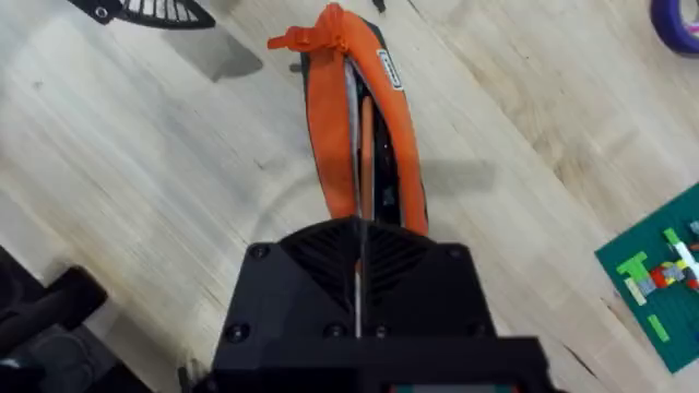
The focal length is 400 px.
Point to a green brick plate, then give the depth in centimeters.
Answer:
[661,272], 40.2 centimeters

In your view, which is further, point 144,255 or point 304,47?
point 144,255

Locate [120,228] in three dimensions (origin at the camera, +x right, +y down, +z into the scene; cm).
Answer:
(-23.0, 3.7, 39.2)

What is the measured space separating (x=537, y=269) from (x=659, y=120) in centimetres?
19.1

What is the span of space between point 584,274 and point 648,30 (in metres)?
0.250

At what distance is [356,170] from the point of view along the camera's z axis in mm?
313

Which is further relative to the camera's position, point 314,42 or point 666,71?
point 666,71

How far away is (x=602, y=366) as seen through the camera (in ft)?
1.394

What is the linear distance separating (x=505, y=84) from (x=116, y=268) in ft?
1.391

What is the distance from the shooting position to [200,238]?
0.396 metres

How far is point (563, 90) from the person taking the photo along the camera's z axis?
0.392m

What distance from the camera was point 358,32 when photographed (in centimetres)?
30.9

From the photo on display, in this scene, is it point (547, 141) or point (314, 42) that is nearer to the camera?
point (314, 42)

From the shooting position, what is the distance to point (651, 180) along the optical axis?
406 mm

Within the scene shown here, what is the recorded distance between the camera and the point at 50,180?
0.385m

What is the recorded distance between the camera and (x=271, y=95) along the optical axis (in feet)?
1.259

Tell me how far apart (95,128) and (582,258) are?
501 millimetres

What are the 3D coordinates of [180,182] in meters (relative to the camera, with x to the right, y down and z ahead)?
(-0.169, -0.008, 0.390)
